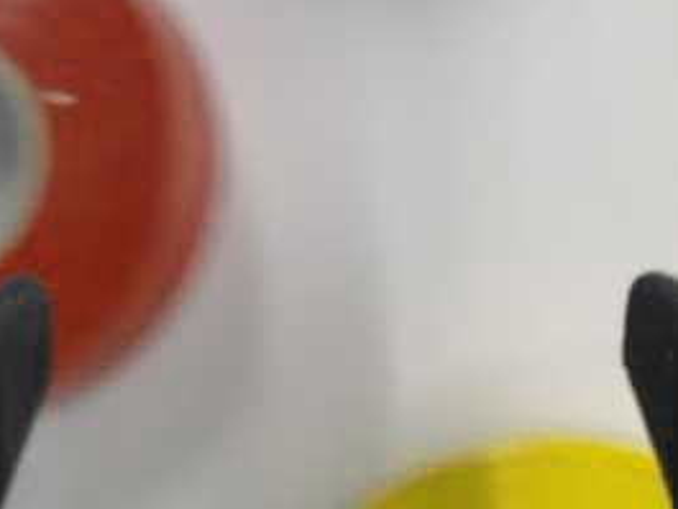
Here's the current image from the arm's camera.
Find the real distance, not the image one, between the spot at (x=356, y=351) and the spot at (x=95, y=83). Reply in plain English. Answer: Straight-line distance, the spot at (x=356, y=351) to the spot at (x=95, y=83): 5.1 cm.
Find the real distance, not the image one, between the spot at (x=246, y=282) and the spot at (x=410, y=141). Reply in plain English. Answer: Straight-line distance, the spot at (x=246, y=282) to the spot at (x=410, y=141): 3.0 cm.
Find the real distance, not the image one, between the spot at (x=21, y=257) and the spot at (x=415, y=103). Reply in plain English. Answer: Straight-line distance, the spot at (x=21, y=257) to the spot at (x=415, y=103): 5.8 cm.
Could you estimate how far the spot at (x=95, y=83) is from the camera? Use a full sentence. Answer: The depth of the spot at (x=95, y=83) is 21.8 cm.
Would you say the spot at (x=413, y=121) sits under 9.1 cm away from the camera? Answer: no
